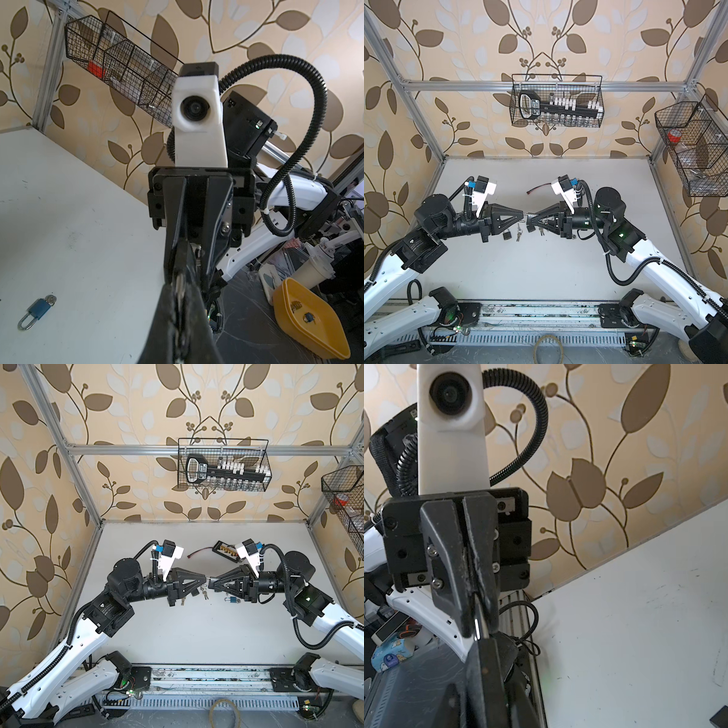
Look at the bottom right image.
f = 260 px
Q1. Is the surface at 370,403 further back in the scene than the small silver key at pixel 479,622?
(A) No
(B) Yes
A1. B

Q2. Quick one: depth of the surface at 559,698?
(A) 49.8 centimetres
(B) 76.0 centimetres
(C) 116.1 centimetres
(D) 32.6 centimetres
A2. A

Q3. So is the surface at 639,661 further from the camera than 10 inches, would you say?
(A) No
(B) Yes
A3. B

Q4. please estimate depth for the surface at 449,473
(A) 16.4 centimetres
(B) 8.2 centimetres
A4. A

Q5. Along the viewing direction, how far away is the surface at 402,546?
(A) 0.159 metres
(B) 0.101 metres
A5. A

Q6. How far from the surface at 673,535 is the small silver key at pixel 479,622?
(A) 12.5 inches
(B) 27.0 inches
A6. B

